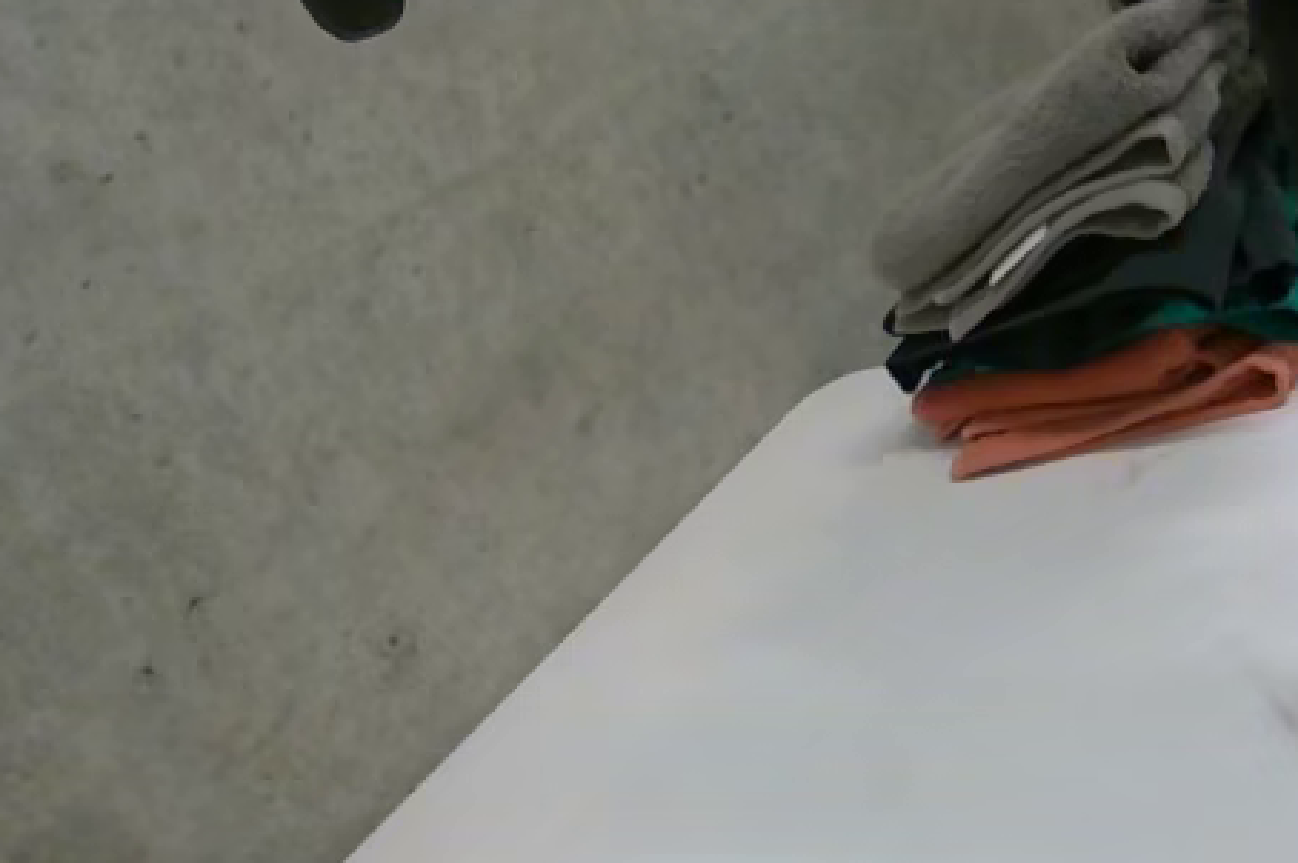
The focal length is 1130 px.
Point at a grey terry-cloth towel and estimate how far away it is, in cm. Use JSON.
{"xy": [1145, 55], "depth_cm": 55.2}
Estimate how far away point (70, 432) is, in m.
0.58
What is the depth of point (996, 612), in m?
0.53
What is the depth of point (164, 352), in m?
0.62
